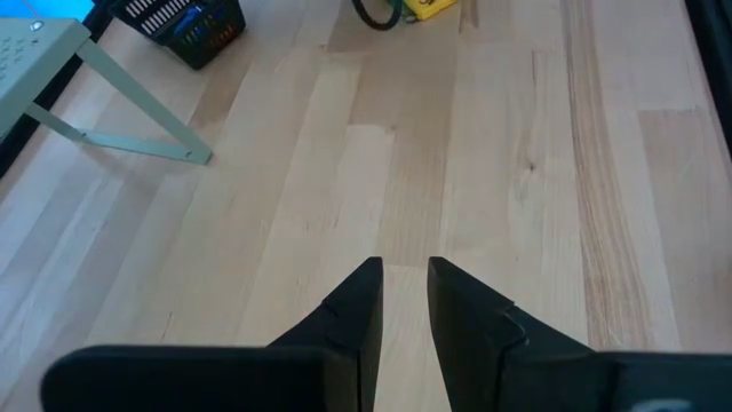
**Question:** is the black slotted basket at 197,36 more right than the gripper fingers
**Answer:** no

**Question:** What is the projected distance from the fingertips to the black slotted basket at 197,36 along the approach direction? Answer in a sentence.
**Answer:** The remaining forward travel before the fingers are even with the black slotted basket at 197,36 is 0.367 m.

**Question:** Up or down, in the image from the gripper's camera, to point the fingers at the black slotted basket at 197,36? Answer in a sentence.
**Answer:** Going by the hand-eye camera, the hand must shift toward the black slotted basket at 197,36 up.

